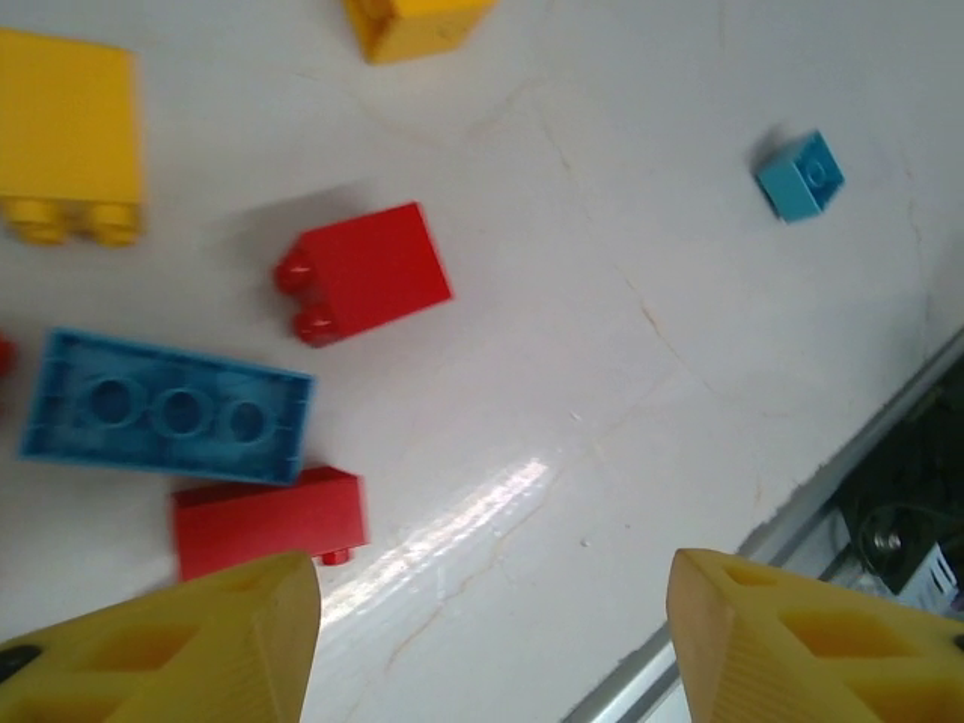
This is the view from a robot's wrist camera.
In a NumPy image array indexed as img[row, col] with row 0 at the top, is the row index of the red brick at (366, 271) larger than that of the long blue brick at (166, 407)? no
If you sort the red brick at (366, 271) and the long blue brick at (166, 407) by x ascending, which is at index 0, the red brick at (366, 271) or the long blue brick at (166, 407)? the long blue brick
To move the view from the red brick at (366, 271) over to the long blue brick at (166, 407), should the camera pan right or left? left
